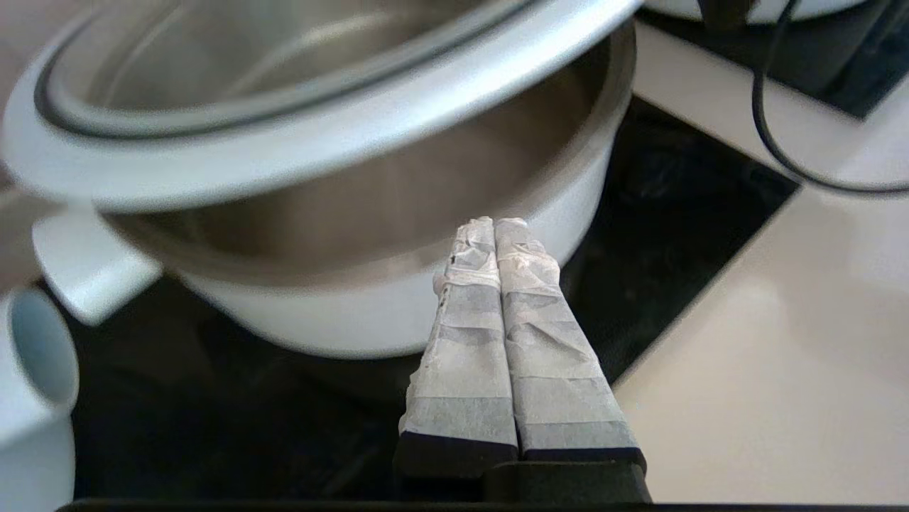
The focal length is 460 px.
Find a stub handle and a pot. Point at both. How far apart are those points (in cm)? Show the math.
Stub handle: at (84, 263), depth ≈ 23.3 cm
Pot: at (354, 313), depth ≈ 22.6 cm
Difference across the image ≈ 14.1 cm
Depth difference = 23.3 - 22.6 = 0.7 cm
Distance = √(difference across the image² + depth difference²) = √(14.1² + 0.7²) = 14.1 cm
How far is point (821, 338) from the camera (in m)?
0.27
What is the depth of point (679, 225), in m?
0.32
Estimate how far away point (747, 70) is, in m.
0.39
